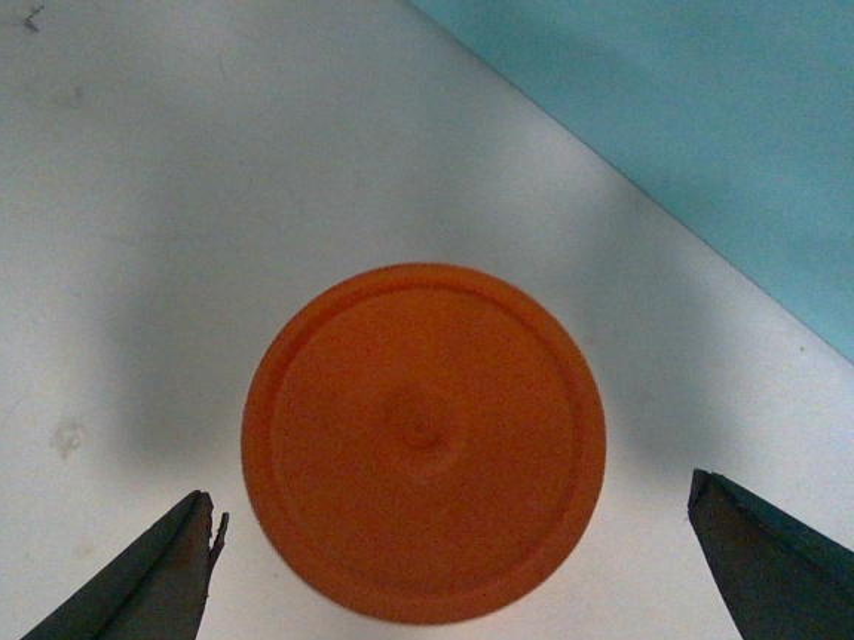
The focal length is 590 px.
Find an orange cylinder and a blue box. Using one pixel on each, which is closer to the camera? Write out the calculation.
Orange cylinder: pixel (425, 440), depth ≈ 7.4 cm
Blue box: pixel (706, 119), depth ≈ 12.8 cm
Comparison: 7.4 < 12.8
Answer: orange cylinder
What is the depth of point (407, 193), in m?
0.17
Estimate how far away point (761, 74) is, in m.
0.11
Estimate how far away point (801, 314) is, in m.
0.15
